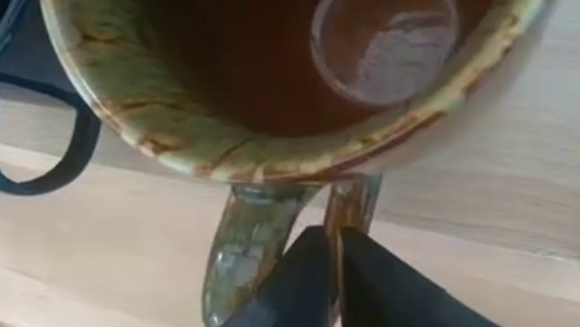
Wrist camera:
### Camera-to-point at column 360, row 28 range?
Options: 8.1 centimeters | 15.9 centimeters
15.9 centimeters

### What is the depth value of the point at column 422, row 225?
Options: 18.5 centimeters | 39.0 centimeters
18.5 centimeters

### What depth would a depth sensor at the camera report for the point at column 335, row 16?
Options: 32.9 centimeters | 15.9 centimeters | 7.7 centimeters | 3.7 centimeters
15.9 centimeters

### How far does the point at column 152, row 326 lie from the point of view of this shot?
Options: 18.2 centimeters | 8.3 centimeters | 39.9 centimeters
39.9 centimeters

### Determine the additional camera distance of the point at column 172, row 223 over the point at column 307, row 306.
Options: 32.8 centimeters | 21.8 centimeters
32.8 centimeters

